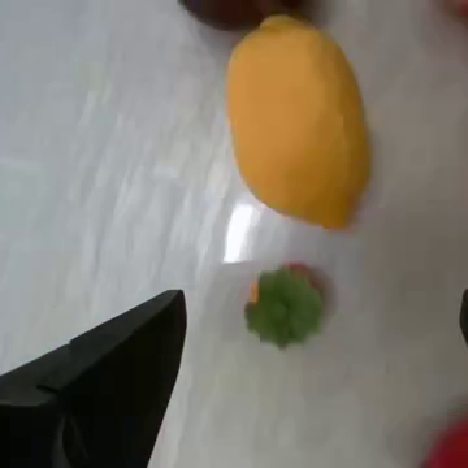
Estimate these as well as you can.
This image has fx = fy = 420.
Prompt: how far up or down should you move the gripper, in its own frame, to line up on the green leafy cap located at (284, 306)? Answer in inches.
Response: 1.2 down

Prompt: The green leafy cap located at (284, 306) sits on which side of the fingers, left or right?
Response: left

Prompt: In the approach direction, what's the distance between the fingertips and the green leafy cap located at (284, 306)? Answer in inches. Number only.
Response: 2.3

